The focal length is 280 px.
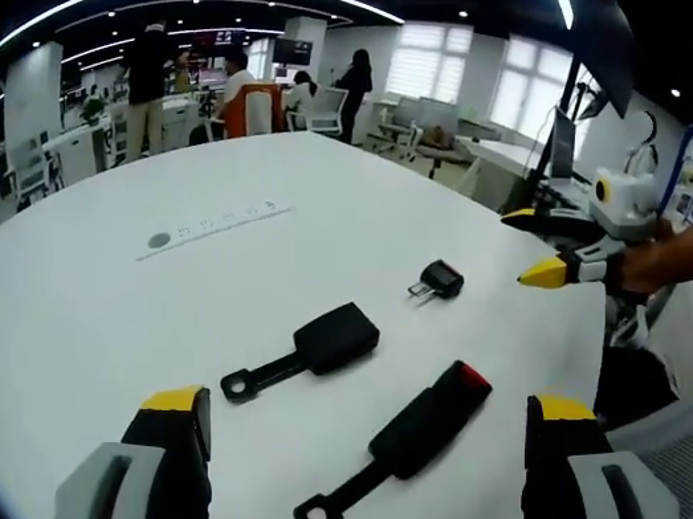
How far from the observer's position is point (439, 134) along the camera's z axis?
3403 millimetres

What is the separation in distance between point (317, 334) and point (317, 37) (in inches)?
284.66

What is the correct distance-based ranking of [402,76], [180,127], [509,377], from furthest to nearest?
[402,76] → [180,127] → [509,377]

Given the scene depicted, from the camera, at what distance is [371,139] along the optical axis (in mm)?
4328

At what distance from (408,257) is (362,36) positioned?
6765 millimetres

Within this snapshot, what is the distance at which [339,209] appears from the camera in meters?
0.549

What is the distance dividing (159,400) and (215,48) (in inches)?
179.14

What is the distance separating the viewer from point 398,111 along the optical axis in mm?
3773

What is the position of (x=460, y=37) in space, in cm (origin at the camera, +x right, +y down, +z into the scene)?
(198.6, -409.5, 365.3)

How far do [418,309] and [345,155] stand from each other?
71.1cm

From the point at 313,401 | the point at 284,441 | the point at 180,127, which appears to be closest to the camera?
the point at 284,441

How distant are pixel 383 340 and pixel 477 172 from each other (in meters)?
2.171

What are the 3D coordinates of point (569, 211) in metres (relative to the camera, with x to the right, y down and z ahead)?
(0.284, -0.064, 0.276)

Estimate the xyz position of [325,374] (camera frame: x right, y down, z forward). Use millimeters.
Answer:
(-21, 110, 254)

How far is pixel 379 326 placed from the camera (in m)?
0.316

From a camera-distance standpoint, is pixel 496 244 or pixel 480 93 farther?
pixel 480 93

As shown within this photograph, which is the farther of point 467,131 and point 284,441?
point 467,131

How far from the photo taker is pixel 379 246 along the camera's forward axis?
1.503ft

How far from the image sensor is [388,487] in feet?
0.547

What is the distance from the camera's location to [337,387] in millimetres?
244

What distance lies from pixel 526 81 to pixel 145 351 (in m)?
5.283

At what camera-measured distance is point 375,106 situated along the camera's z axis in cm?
418.7

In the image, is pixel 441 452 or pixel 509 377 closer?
pixel 441 452
